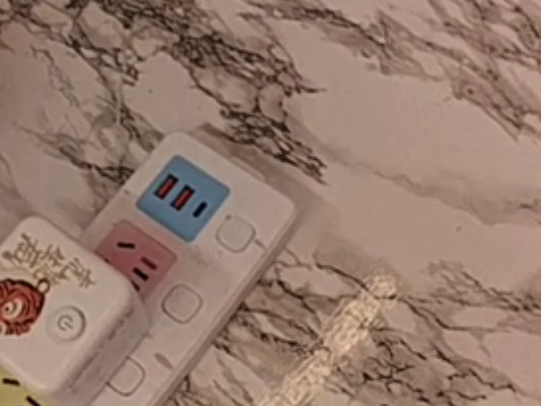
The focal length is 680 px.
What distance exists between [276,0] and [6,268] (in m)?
0.25

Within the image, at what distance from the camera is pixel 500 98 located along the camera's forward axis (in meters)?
0.40

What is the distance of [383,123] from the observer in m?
0.39

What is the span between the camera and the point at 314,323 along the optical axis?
13.33 inches

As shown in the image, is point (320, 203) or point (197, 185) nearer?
point (197, 185)

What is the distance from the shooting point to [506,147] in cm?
38.4

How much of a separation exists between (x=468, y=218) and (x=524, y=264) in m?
0.04

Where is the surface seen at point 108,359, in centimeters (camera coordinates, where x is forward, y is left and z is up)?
(27.9, 6.7, -6.7)

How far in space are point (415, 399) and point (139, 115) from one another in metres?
0.21

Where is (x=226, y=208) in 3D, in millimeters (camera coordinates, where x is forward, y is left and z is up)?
(326, 21, -3)

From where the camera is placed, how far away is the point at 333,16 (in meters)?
0.41

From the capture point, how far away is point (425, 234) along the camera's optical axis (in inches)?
14.20

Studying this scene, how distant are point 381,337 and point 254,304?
0.216ft

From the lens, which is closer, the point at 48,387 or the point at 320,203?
the point at 48,387

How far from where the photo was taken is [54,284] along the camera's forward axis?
247 millimetres

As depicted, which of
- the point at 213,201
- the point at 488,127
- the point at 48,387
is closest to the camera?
the point at 48,387

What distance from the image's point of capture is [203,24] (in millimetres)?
403

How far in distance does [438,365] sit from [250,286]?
0.344 feet

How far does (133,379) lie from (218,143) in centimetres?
14.1

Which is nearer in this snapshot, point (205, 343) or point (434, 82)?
point (205, 343)

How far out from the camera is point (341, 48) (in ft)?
1.32

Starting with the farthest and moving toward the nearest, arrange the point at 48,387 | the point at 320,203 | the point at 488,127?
the point at 488,127
the point at 320,203
the point at 48,387

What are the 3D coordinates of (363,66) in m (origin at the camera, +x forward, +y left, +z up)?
(0.398, -0.056, 0.080)
